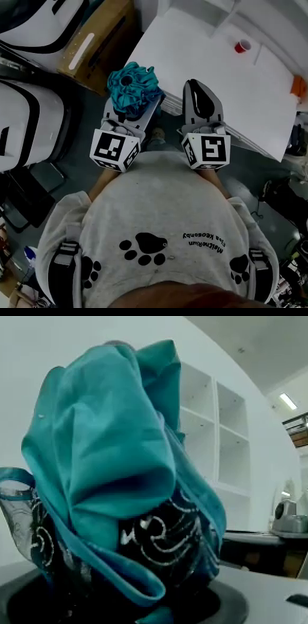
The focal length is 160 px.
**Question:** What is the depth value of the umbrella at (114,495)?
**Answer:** About 6.7 cm.

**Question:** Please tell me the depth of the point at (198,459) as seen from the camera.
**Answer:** About 92.8 cm.

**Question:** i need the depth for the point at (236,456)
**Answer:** About 103.3 cm.

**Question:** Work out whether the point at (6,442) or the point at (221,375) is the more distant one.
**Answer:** The point at (221,375).

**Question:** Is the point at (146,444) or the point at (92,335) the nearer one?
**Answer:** The point at (146,444).

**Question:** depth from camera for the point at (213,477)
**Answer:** About 80.0 cm.

